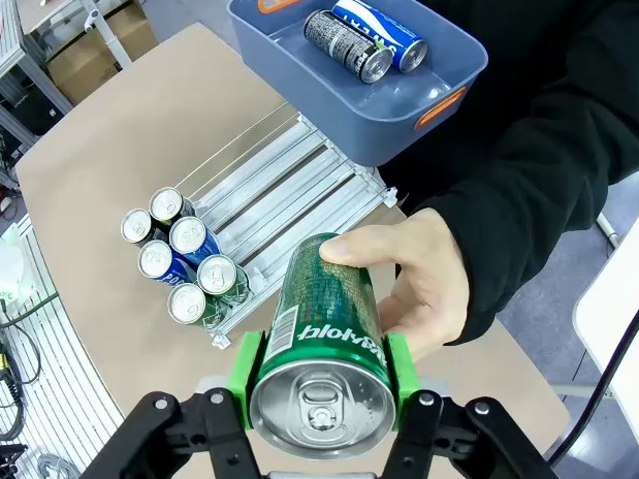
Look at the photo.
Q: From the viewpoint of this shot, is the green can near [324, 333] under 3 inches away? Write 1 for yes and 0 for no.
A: 0
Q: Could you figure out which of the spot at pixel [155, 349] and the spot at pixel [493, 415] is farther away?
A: The spot at pixel [155, 349]
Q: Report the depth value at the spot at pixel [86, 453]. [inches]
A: Around 24.3 inches
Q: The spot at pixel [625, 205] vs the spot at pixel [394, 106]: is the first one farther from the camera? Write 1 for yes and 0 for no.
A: 1
